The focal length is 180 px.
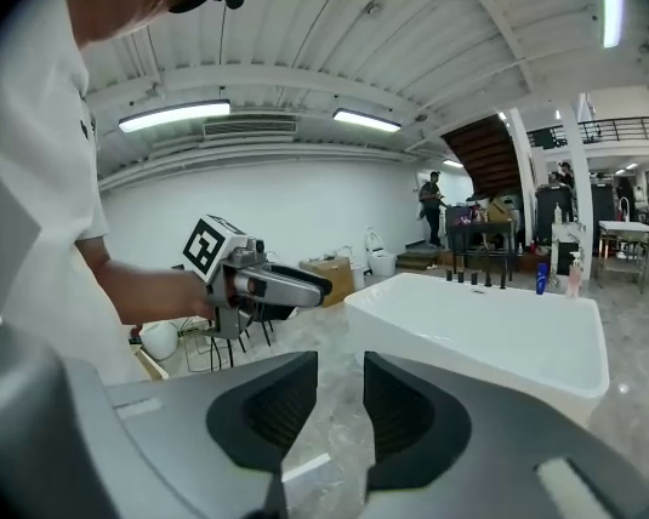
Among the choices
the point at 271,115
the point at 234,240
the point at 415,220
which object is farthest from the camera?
the point at 415,220

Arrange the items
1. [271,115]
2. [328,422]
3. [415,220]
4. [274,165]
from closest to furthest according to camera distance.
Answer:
[328,422]
[271,115]
[274,165]
[415,220]

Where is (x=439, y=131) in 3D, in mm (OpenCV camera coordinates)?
(2070, -2410, 2613)

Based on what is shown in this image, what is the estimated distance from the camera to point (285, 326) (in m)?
2.28

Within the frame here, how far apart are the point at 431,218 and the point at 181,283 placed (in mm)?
4479

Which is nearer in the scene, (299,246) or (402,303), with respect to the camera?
(402,303)

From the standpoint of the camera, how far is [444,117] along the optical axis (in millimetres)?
2425

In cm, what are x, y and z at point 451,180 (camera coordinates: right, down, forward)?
(416.2, -269.4, 498.3)

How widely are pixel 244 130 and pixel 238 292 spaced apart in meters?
2.81

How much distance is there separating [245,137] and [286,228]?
5.101 feet

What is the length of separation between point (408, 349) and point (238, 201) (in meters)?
3.04

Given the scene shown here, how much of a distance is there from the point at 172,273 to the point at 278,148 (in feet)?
9.64

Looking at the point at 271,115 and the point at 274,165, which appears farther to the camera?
the point at 274,165

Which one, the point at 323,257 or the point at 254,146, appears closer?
the point at 254,146

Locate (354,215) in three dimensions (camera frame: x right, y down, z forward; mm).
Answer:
(613, -913, 3668)

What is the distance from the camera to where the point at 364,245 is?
3.82 meters

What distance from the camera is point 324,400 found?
42.16 inches

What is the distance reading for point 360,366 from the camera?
4.384 feet

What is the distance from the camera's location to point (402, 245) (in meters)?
4.29

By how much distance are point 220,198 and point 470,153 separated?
497.5 centimetres

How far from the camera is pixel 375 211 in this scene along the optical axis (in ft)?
12.68

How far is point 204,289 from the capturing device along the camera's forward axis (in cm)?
21.9

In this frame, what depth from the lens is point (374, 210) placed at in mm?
3856
